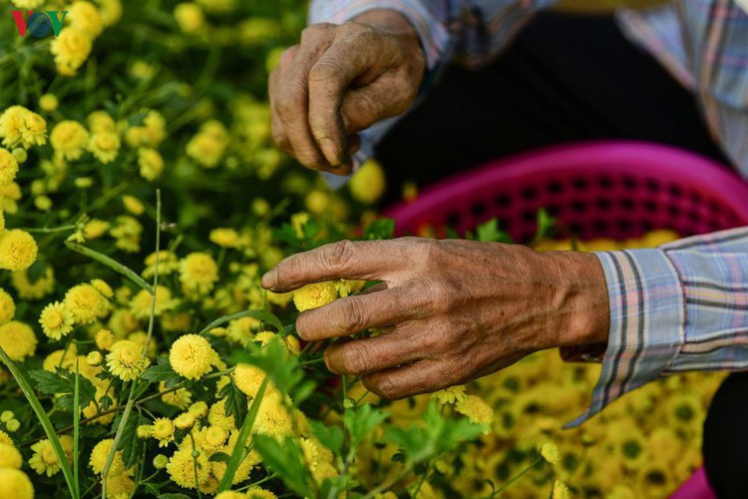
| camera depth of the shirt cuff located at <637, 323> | 66 cm |
